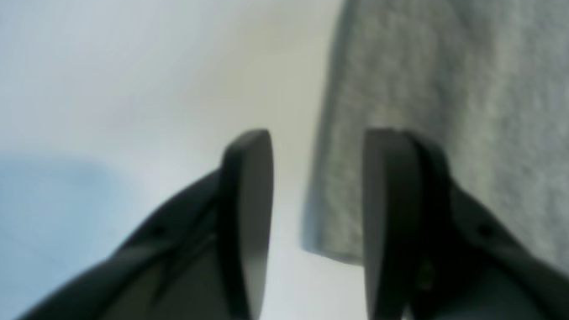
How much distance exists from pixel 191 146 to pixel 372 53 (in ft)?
0.27

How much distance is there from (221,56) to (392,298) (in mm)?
118

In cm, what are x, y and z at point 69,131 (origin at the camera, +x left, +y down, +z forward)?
(7.0, -0.9, 15.9)

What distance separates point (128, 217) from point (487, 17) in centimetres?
17.4

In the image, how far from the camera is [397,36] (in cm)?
19.1

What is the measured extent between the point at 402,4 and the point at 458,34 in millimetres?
29

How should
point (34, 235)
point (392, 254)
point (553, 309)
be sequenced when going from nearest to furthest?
point (553, 309), point (392, 254), point (34, 235)

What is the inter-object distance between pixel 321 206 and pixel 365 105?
0.147 feet

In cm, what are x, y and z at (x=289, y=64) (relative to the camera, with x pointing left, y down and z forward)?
(-0.3, -3.7, 18.0)

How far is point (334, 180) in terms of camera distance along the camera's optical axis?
17.1 cm

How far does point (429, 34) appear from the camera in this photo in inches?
7.66

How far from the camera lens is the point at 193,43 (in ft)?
0.57

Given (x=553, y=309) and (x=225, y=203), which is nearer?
(x=553, y=309)

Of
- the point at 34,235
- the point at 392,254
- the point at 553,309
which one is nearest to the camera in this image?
the point at 553,309

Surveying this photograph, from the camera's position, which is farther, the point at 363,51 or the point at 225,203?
the point at 363,51

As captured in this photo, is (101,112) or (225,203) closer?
(225,203)

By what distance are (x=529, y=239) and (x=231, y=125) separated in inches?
5.24

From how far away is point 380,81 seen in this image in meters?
0.18

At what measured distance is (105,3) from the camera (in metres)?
0.17

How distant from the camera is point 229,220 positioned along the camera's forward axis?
0.280 ft

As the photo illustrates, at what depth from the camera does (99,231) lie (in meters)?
0.15

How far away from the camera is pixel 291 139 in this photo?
174 millimetres

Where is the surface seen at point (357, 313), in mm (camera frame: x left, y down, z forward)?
(-27, 57, 164)
